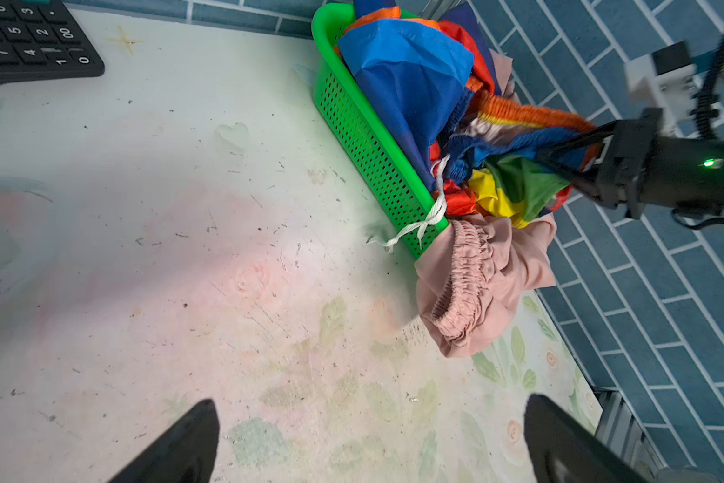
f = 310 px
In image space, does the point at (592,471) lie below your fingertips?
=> yes
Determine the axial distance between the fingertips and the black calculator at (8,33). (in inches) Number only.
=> 9.0
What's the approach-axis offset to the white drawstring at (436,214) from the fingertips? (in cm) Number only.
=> 23.0
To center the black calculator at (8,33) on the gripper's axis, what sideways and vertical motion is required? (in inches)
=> left 11.1, up 4.2
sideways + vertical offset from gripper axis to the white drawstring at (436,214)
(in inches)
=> right 2.8, down 1.8
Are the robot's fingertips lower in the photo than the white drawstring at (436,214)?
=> yes
